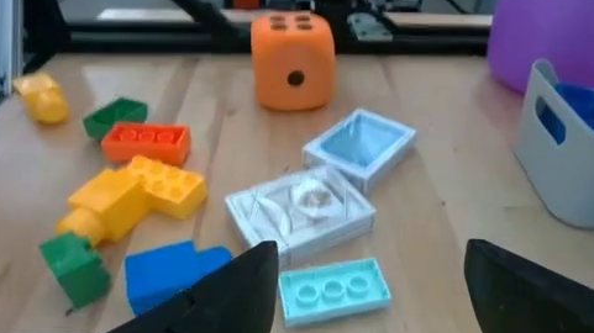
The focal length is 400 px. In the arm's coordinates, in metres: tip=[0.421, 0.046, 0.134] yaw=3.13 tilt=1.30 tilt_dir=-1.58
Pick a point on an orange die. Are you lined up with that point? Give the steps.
Orange die: pixel (293, 49)
Where the gripper would land if it went straight down: below the picture
Gap right in the picture ≈ -0.049 m
Gap up in the picture ≈ 0.303 m
Picture right, in the arm's axes = (cos(yaw), sin(yaw)) = (cos(3.13), sin(3.13)) = (-1.000, 0.012)
Picture up, in the arm's axes = (-sin(yaw), cos(yaw)) = (-0.012, -1.000)
Move = gap right × picture right + gap up × picture up = -0.049 × (-1.000, 0.012) + 0.303 × (-0.012, -1.000) = (0.045, -0.304) m
Goal = tip + move = (0.421, 0.046) + (0.045, -0.304) = (0.466, -0.258) m
Length of the move = √(0.045² + (-0.304)²) = 0.307 m
Lined up (within 0.02 m)? 0.307 ≥ 0.02, so no
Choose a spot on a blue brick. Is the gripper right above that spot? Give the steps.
Blue brick: pixel (336, 290)
Where the gripper would land if it went straight down: below the picture
Gap right in the picture ≈ -0.008 m
Gap up in the picture ≈ 0.082 m
Picture right, in the arm's axes = (cos(yaw), sin(yaw)) = (cos(3.13), sin(3.13)) = (-1.000, 0.012)
Picture up, in the arm's axes = (-sin(yaw), cos(yaw)) = (-0.012, -1.000)
Move = gap right × picture right + gap up × picture up = -0.008 × (-1.000, 0.012) + 0.082 × (-0.012, -1.000) = (0.007, -0.082) m
Goal = tip + move = (0.421, 0.046) + (0.007, -0.082) = (0.428, -0.036) m
Length of the move = √(0.007² + (-0.082)²) = 0.082 m
Lined up (within 0.02 m)? 0.082 ≥ 0.02, so no
